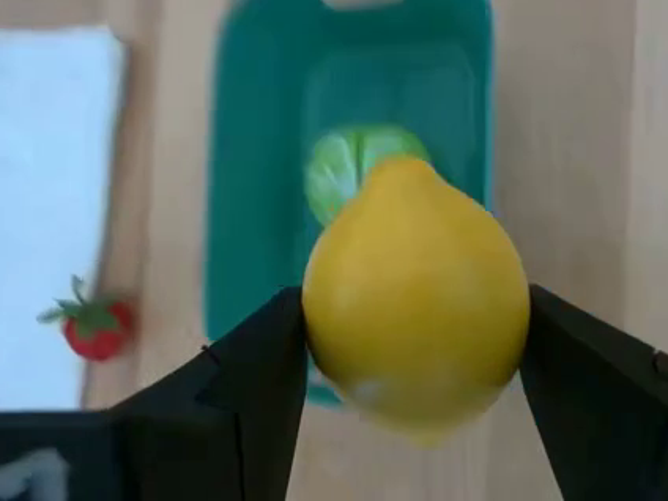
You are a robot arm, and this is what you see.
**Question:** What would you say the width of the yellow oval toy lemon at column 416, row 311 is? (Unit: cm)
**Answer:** 4.1 centimeters

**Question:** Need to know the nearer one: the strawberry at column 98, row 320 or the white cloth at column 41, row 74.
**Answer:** the strawberry

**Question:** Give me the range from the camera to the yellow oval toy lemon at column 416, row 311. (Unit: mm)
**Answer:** 81 millimeters

